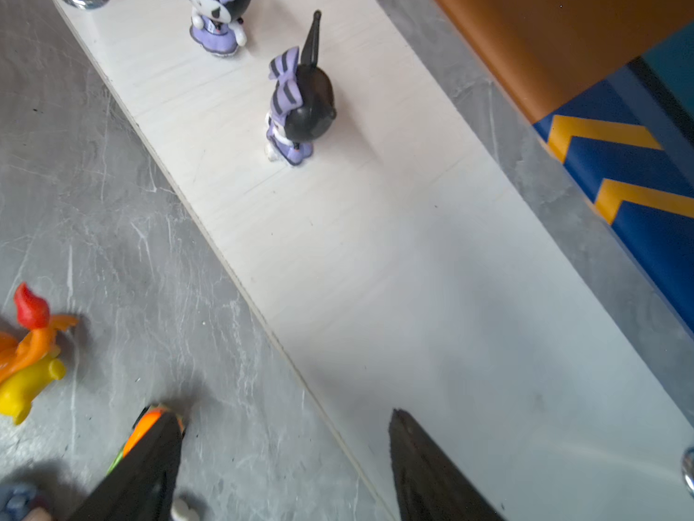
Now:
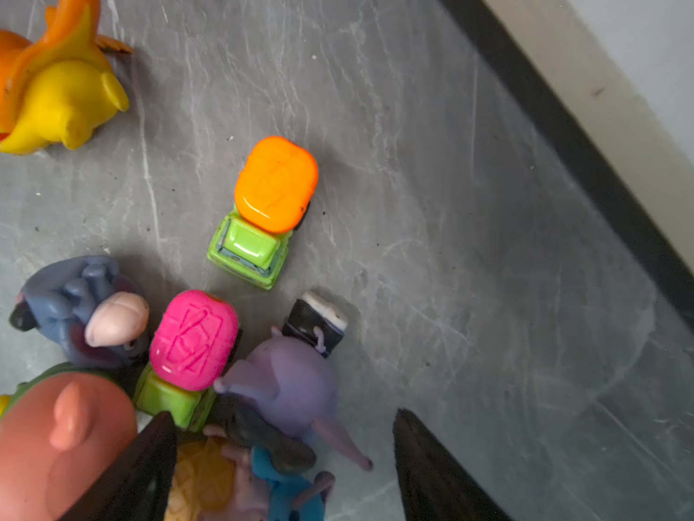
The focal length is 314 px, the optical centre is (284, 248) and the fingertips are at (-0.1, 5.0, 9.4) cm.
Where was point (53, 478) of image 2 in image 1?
out of view
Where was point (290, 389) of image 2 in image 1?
out of view
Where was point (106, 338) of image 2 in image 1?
out of view
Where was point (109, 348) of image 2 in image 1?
out of view
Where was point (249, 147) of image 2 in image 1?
[150, 386]
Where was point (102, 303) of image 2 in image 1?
out of view
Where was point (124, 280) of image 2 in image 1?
[39, 497]
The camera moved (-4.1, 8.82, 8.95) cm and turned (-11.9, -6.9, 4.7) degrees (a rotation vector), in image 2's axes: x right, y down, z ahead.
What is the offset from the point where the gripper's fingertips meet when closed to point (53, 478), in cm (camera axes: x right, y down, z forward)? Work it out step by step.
In image 1: out of view, so can't triangulate
Estimated depth ≈ 7.5 cm
Right of the camera ≈ -5.5 cm
Down from the camera ≈ 5.2 cm
From the fingertips = (right, down, depth) - fingertips = (-5.5, 5.2, 7.5) - (-0.1, 5.0, 9.4) = (-5.4, 0.2, -1.9) cm
Is that point where the fingertips would close? no
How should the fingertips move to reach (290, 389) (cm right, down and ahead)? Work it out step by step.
In image 1: out of view, so can't triangulate
Estimated depth ≈ 10.2 cm
Right of the camera ≈ 0.2 cm
Down from the camera ≈ 4.3 cm
From the fingertips = (right, down, depth) - fingertips = (0.2, 4.3, 10.2) - (-0.1, 5.0, 9.4) = (0.3, -0.7, 0.8) cm
Is that point where the fingertips would close? maybe
